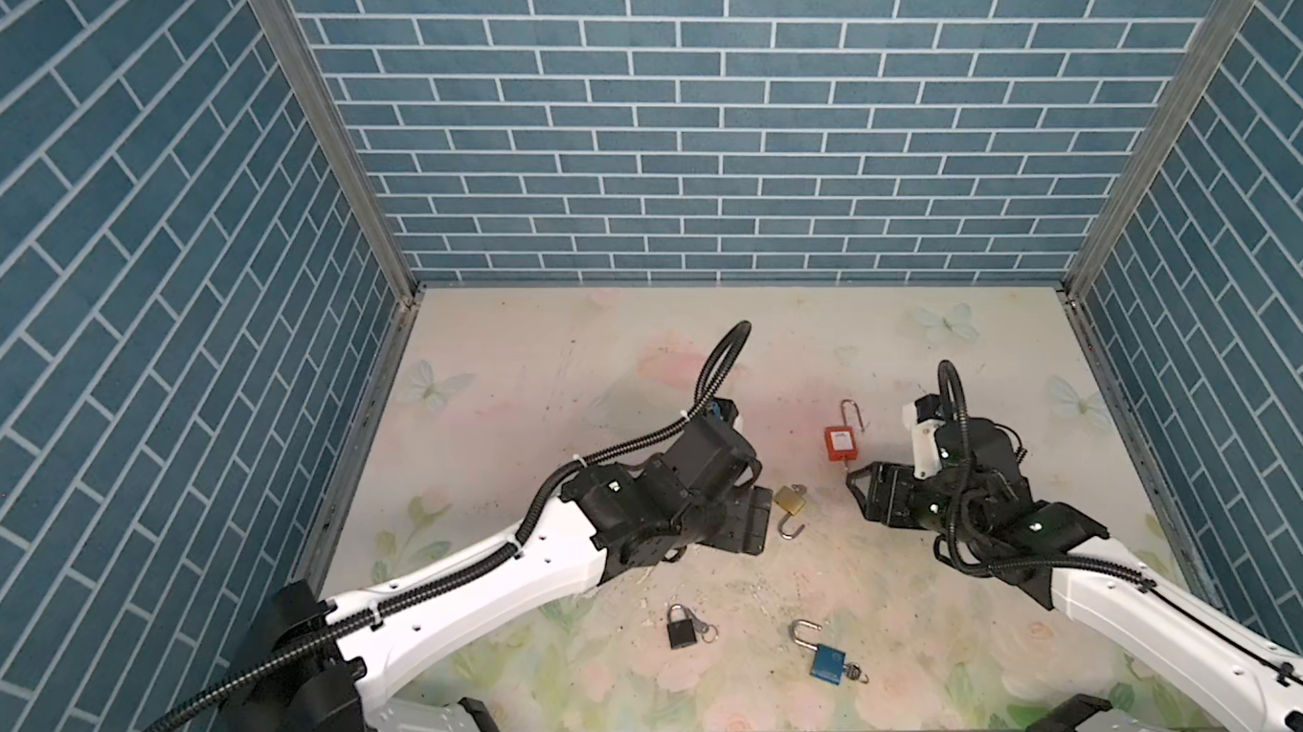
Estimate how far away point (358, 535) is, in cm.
94.5
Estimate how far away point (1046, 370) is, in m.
1.130
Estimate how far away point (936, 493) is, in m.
0.723
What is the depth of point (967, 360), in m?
1.151
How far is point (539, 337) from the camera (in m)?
1.162
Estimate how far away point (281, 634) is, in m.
0.413
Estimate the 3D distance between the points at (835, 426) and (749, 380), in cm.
15.3
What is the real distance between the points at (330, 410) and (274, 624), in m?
0.695
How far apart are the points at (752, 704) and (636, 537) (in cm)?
38.9
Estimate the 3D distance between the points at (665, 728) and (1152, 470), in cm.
80.7
